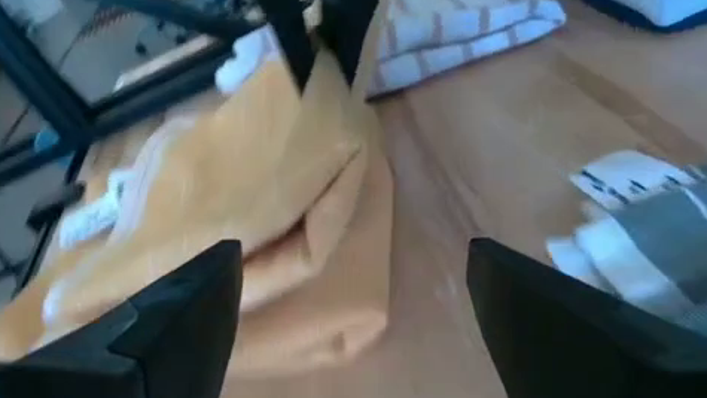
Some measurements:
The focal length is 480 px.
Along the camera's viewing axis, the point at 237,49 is 449 millimeters out.
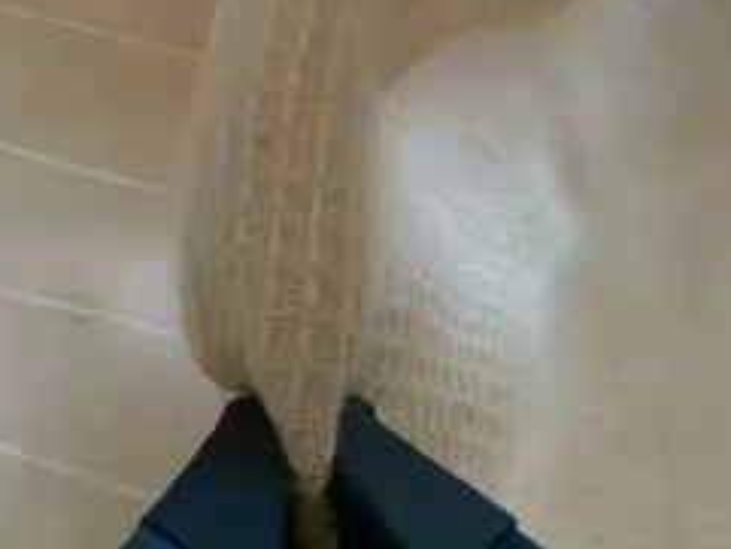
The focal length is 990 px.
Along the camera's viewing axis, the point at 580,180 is 233 millimeters out.
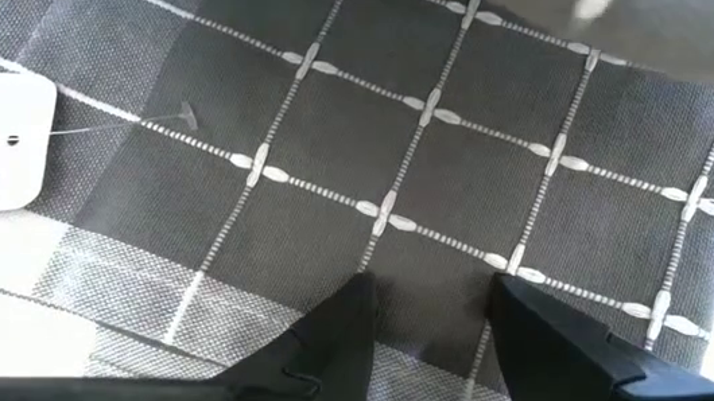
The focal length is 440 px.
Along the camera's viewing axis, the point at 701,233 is 105 millimeters out.
